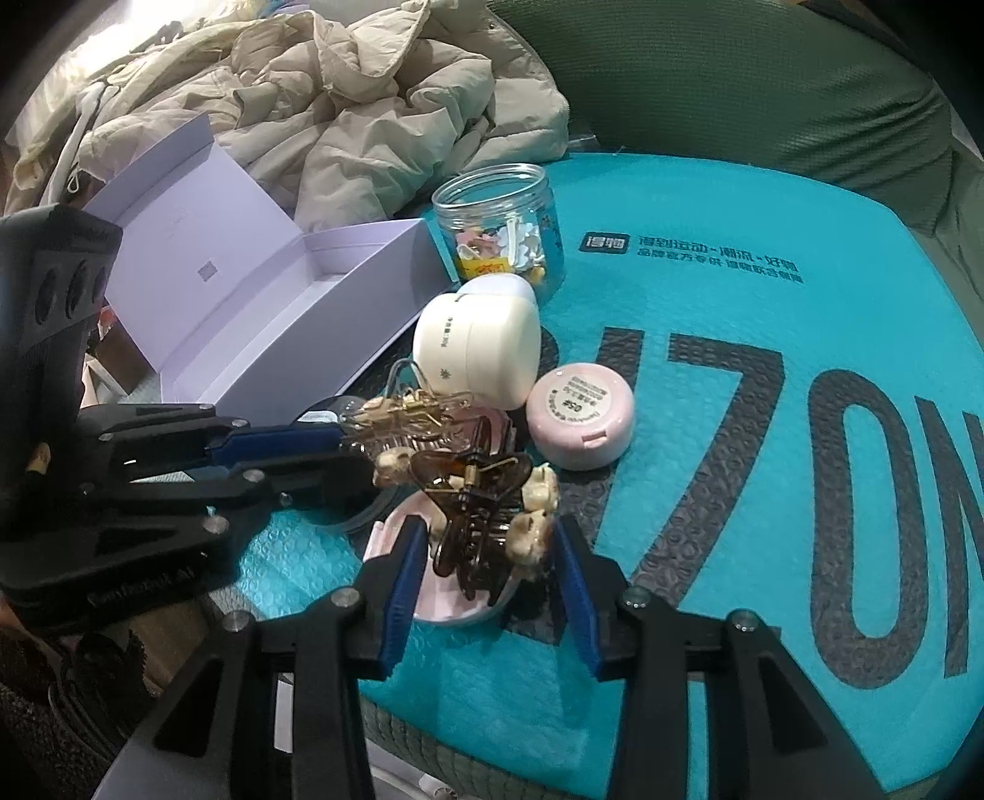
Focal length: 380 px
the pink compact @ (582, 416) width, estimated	0.046 meters
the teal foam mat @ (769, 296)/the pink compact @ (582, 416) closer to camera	the pink compact
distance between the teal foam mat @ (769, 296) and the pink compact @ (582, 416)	0.175 meters
